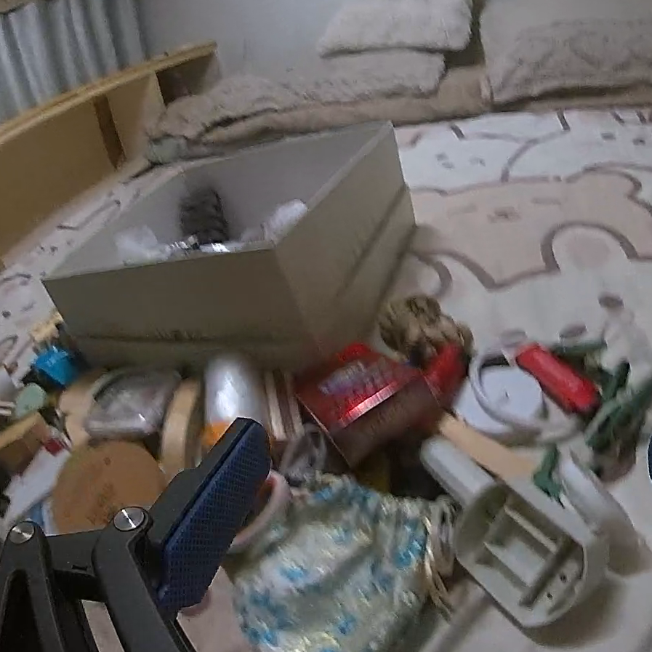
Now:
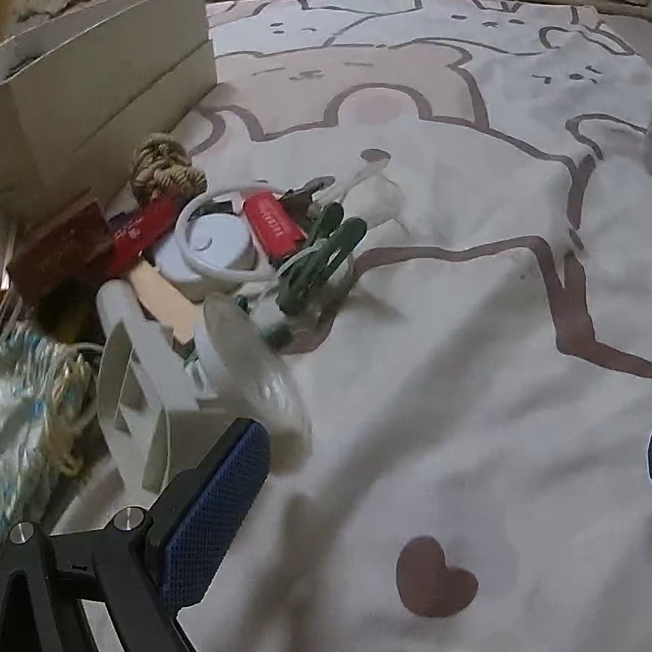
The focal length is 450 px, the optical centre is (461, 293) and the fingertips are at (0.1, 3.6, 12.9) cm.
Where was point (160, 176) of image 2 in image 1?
[431, 333]
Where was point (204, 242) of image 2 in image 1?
[501, 396]
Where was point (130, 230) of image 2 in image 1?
[431, 389]
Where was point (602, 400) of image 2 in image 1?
out of view
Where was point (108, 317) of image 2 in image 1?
[453, 473]
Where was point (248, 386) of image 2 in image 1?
[616, 516]
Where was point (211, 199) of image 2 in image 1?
[486, 354]
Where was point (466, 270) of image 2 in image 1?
out of view
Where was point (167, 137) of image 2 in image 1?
[422, 293]
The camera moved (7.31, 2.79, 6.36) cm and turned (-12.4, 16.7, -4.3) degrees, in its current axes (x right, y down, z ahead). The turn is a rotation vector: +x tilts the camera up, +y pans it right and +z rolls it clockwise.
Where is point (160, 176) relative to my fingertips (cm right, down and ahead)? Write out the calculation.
Match in image 1: (431, 333)
Lens distortion: too large to triangulate
Depth ≈ 21.3 cm
Right of the camera ≈ -17.7 cm
Down from the camera ≈ -6.8 cm
From the fingertips = (right, down, depth) - fingertips = (-17.7, -6.8, 21.3) - (0.1, 3.6, 12.9) = (-17.8, -10.4, 8.4) cm
Between the fingers? no
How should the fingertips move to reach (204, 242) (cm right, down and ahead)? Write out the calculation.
Match in image 1: (501, 396)
Lens distortion: too large to triangulate
Depth ≈ 19.6 cm
Right of the camera ≈ -12.8 cm
Down from the camera ≈ -2.5 cm
From the fingertips = (right, down, depth) - fingertips = (-12.8, -2.5, 19.6) - (0.1, 3.6, 12.9) = (-12.9, -6.1, 6.7) cm
Between the fingers? no
